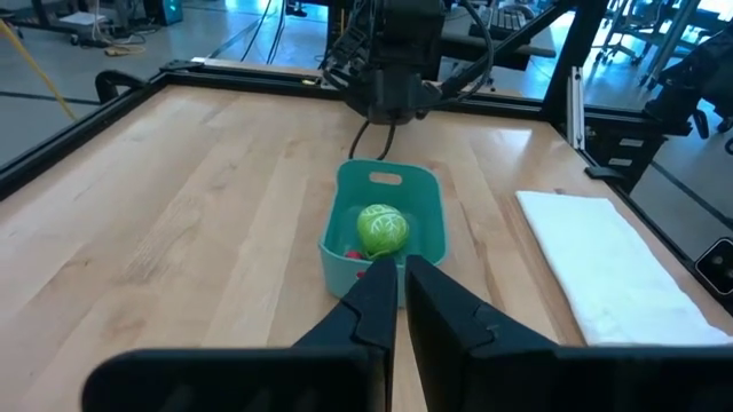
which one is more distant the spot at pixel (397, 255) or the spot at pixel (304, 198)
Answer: Of the spot at pixel (397, 255) and the spot at pixel (304, 198), the more distant from the viewpoint is the spot at pixel (304, 198).
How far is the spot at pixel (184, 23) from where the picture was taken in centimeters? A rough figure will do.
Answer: The z-distance from the camera to the spot at pixel (184, 23) is 426 cm.
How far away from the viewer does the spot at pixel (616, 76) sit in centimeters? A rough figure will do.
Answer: The spot at pixel (616, 76) has a depth from the camera of 360 cm.
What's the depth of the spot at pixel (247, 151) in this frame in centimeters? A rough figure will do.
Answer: The image puts the spot at pixel (247, 151) at a depth of 49 cm.
